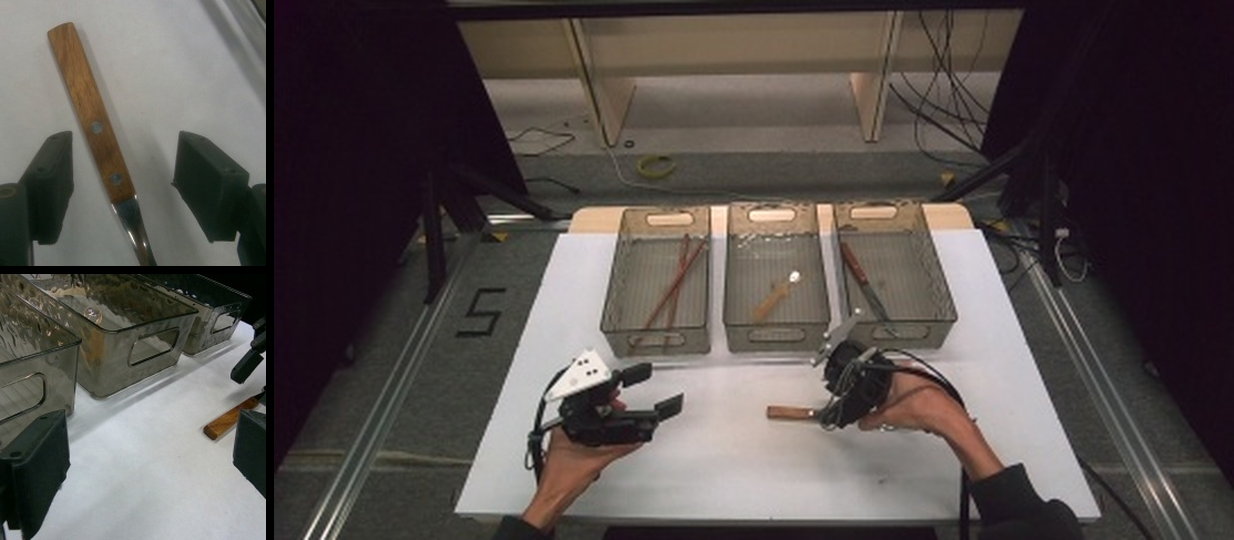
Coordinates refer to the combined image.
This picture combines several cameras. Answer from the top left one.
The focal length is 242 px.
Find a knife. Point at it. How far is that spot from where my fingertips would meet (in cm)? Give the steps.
Where the fingertips would meet: pixel (121, 147), depth ≈ 11.2 cm
Knife: pixel (92, 119), depth ≈ 12.1 cm
Ahead = object depth - fingertip depth = 12.1 - 11.2 = 0.9 cm
Right of the fingertips ≈ -1.4 cm
Down from the fingertips ≈ -1.3 cm
Total distance = √(ahead² + right² + down²) = √(0.9² + (-1.4)² + (-1.3)²) = 2.1 cm
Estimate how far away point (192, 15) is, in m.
0.14
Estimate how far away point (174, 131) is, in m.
0.13
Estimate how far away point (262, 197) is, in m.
0.06
